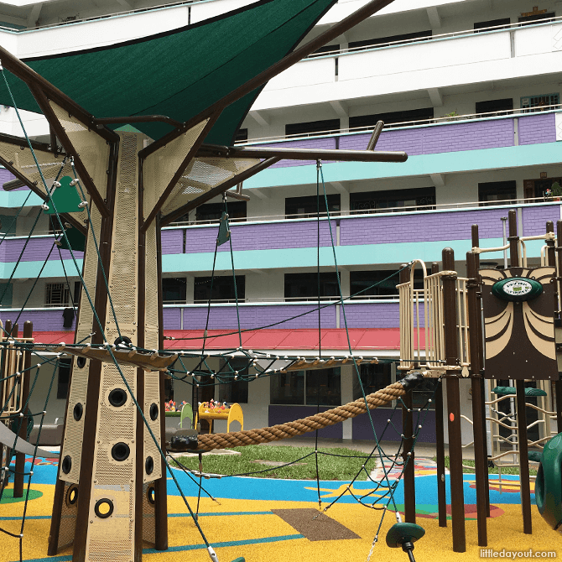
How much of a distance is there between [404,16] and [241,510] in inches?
714

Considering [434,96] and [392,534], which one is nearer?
[392,534]

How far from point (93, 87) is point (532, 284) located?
5.12m

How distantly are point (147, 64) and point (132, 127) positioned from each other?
932 mm

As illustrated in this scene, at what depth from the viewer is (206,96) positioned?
253 inches

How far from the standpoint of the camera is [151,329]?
6352mm

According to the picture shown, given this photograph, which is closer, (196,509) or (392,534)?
(392,534)

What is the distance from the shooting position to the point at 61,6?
24.1m

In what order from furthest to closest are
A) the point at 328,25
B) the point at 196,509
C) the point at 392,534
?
1. the point at 328,25
2. the point at 196,509
3. the point at 392,534

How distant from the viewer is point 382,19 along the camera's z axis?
21.0 m

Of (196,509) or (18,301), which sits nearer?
(196,509)

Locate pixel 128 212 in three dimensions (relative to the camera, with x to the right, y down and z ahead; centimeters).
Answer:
(-157, -70, 631)

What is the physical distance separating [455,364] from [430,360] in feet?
1.51

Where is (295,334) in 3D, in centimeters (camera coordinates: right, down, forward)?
(43, 158, 1814)

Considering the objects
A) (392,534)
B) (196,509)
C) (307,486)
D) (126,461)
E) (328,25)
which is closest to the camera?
(392,534)

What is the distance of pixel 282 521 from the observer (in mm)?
7492

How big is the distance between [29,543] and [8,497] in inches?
123

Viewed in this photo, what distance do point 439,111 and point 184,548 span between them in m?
17.6

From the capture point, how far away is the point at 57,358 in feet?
18.4

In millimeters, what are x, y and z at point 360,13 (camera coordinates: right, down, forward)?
(553, -1871, 4273)

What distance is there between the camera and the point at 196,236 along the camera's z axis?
65.5ft

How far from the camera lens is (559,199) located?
17500 millimetres

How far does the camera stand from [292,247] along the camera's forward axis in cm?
1912
